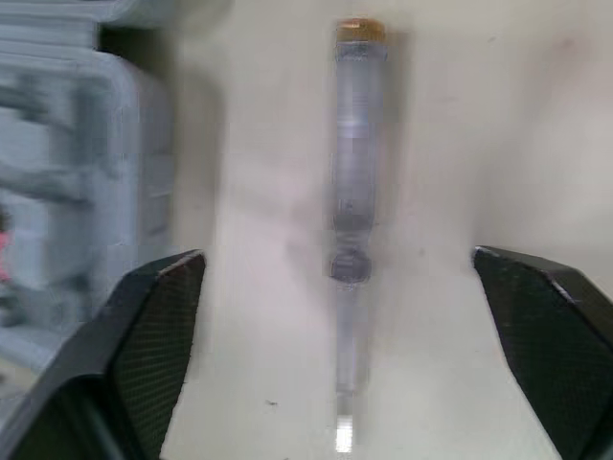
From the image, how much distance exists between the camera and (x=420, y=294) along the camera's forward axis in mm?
111

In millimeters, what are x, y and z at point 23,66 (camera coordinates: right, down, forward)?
(-90, -53, 119)

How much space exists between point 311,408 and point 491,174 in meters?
0.098

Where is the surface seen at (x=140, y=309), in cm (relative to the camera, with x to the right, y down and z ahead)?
(-2.8, 1.3, 6.4)

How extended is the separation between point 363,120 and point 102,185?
9.0cm

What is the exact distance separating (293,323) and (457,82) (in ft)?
0.290

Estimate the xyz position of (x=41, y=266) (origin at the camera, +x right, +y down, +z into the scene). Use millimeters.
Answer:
(-100, 13, 141)

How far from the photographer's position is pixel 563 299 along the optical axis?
6.6cm

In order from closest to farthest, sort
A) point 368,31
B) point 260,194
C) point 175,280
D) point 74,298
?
point 175,280 → point 368,31 → point 260,194 → point 74,298

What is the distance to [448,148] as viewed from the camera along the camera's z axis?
0.330 feet

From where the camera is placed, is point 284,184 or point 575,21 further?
point 284,184

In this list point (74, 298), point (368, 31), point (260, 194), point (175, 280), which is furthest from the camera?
point (74, 298)

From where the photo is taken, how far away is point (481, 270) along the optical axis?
9.3 centimetres

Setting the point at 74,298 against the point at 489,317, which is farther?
the point at 74,298

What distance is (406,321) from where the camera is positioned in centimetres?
11.4

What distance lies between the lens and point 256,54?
0.113 metres

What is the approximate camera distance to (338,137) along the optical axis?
109mm

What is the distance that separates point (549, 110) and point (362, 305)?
0.073 meters

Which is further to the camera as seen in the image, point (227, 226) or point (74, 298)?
point (74, 298)

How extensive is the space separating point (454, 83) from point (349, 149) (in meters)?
0.032

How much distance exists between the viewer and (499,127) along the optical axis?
96 mm

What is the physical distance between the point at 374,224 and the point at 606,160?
5.9 centimetres

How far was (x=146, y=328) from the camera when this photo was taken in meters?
0.064
